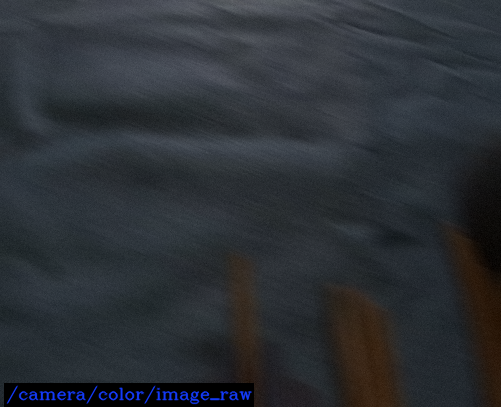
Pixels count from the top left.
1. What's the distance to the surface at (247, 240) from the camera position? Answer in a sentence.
The surface at (247, 240) is at a depth of 0.144 meters.
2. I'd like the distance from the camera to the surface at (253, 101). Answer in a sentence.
Seen from the camera, the surface at (253, 101) lies at a depth of 0.178 meters.
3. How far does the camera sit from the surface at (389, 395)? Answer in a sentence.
The depth at the surface at (389, 395) is 0.118 meters.
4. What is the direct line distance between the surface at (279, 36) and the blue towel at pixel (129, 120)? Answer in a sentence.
The straight-line distance between the surface at (279, 36) and the blue towel at pixel (129, 120) is 0.100 meters.
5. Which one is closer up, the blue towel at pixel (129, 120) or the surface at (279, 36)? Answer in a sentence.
The blue towel at pixel (129, 120) and the surface at (279, 36) differ in depth, and the closer of them is the blue towel at pixel (129, 120).
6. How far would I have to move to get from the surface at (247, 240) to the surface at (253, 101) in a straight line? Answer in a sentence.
A straight line from the surface at (247, 240) to the surface at (253, 101) would be 0.072 meters long.
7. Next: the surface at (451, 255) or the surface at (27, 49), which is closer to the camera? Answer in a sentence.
Of the surface at (27, 49) and the surface at (451, 255), the one nearer the lens is the surface at (451, 255).
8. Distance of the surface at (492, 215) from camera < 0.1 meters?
No
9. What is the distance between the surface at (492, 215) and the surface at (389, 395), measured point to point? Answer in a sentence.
The surface at (492, 215) and the surface at (389, 395) are 0.087 meters apart.
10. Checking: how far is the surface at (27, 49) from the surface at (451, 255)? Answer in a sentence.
The estimated distance from the surface at (451, 255) to the surface at (27, 49) is 0.259 meters.
